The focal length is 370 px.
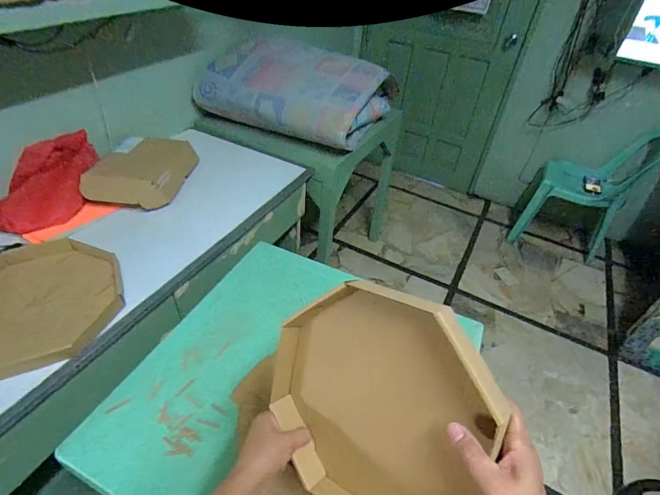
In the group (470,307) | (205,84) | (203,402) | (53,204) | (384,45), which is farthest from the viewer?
(384,45)

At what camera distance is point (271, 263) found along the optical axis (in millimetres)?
891

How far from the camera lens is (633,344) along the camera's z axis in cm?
161.7

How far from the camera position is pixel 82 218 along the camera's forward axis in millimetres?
978

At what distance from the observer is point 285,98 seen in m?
1.241

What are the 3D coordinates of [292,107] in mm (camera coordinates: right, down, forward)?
(-124, -468, 1238)

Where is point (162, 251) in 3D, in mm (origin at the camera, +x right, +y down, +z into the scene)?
(-458, 11, 1014)

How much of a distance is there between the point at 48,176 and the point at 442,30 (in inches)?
86.87

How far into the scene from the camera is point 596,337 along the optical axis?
5.625 feet

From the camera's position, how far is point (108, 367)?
75.5cm

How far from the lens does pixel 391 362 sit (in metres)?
0.416

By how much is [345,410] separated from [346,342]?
8.7 centimetres

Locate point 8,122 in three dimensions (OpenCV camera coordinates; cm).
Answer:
(-80.7, -31.3, 93.2)

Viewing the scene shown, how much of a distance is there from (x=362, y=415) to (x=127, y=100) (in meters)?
1.220

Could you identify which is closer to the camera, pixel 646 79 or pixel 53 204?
pixel 53 204

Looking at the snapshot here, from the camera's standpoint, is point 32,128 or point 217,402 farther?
point 32,128

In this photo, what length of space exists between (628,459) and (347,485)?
1413mm

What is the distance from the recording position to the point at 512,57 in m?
2.119

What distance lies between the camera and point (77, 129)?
1074 mm

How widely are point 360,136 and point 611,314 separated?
61.72 inches

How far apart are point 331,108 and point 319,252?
541mm

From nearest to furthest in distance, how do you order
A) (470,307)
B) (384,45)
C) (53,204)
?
(53,204) < (470,307) < (384,45)

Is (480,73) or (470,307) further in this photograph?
(480,73)
